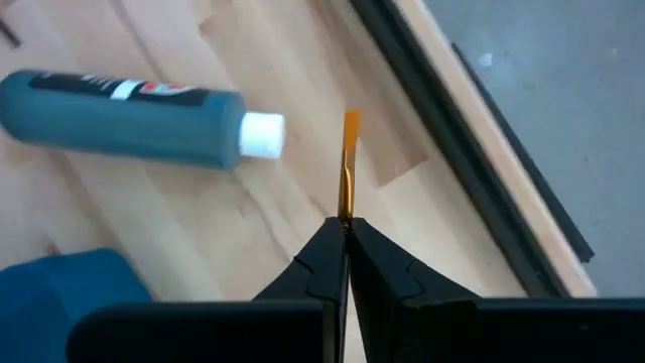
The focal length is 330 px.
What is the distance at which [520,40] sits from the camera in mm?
966

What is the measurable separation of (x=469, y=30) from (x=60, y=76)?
1048 millimetres

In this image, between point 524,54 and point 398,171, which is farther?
point 524,54

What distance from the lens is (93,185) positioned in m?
0.238

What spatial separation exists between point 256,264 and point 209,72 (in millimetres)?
140

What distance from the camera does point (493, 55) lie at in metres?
0.977

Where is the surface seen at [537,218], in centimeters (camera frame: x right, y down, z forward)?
(14.6, 2.7, 21.9)

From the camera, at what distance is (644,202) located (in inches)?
38.96

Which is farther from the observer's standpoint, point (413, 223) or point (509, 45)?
point (509, 45)

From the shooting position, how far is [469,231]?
0.227 meters

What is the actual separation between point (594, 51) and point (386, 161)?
111.2cm

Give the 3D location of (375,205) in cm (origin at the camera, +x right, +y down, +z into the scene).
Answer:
(3.8, 1.9, 22.9)

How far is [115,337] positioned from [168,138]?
177mm

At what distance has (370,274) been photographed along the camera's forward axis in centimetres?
7.8

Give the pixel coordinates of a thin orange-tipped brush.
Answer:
(347, 165)

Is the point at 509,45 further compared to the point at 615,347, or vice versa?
the point at 509,45

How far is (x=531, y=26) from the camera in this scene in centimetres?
95.9

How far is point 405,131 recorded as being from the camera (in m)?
0.225
